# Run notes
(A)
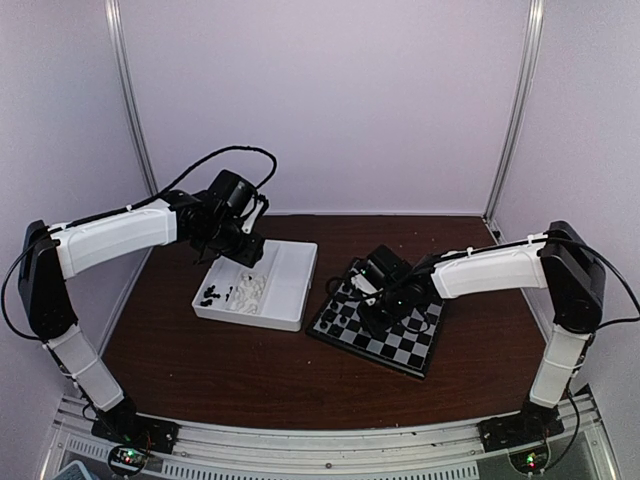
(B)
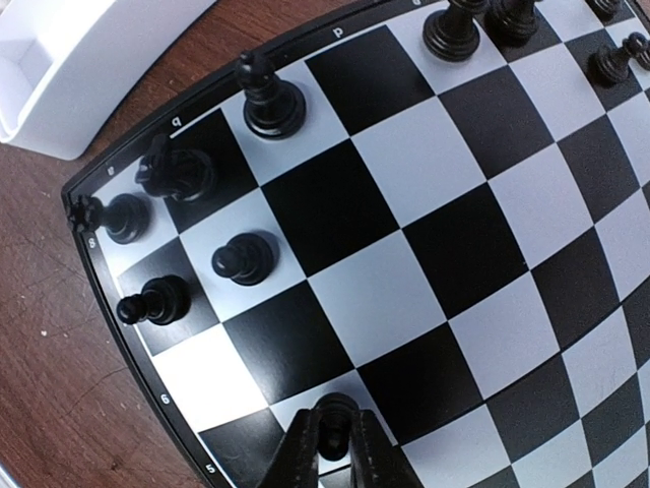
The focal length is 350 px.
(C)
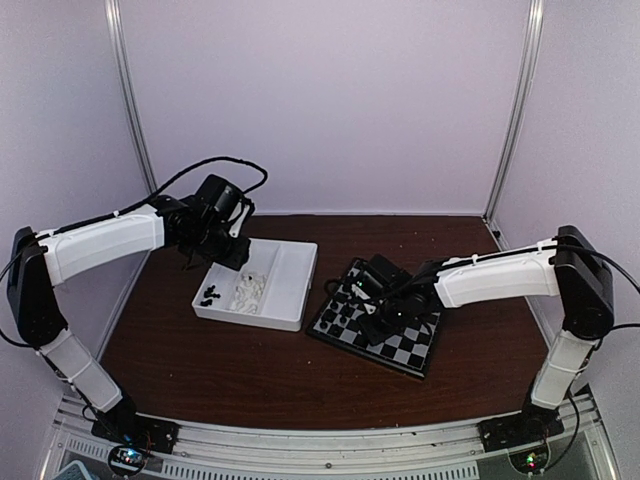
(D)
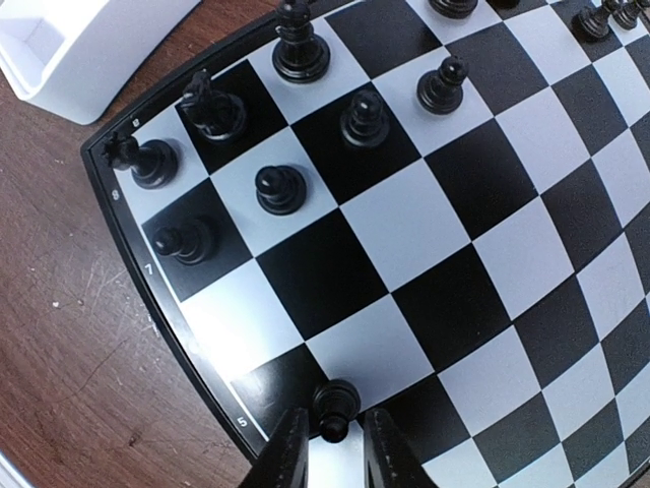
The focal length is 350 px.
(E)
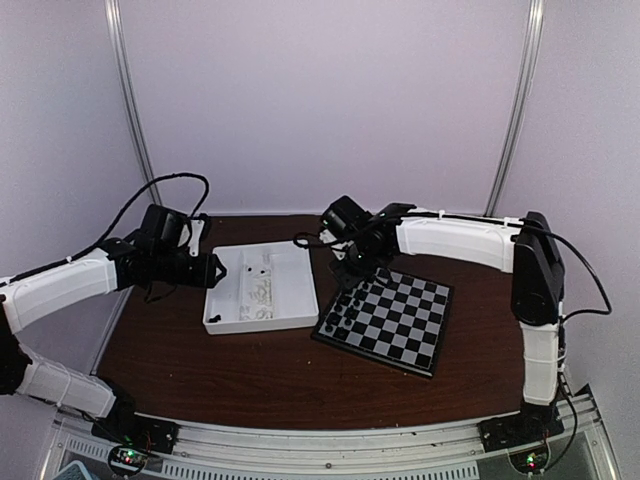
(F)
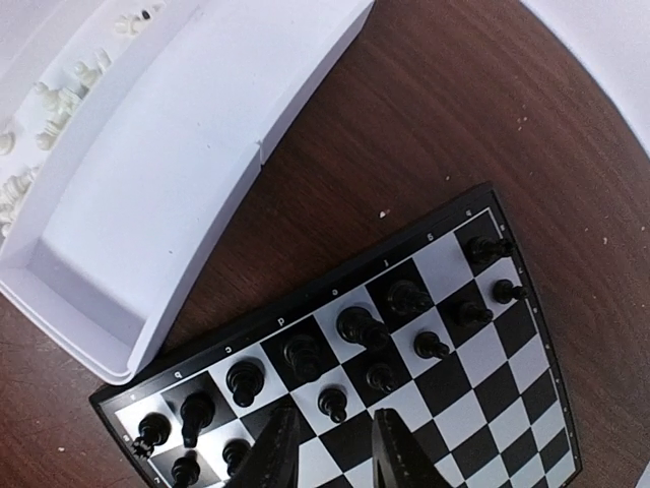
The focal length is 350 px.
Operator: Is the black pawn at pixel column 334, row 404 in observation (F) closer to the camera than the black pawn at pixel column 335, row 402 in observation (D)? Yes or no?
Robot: no
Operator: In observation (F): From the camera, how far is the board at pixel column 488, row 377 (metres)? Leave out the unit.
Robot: 0.193
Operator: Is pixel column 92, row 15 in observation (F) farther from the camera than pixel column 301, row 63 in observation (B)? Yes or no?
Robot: yes
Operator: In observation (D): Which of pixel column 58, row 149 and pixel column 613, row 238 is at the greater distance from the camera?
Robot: pixel column 58, row 149
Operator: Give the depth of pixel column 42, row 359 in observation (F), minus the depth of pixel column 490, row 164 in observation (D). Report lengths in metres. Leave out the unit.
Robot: 0.050
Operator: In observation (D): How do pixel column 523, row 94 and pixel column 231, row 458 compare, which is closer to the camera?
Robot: pixel column 523, row 94
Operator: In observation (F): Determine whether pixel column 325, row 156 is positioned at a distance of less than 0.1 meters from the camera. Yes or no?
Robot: no
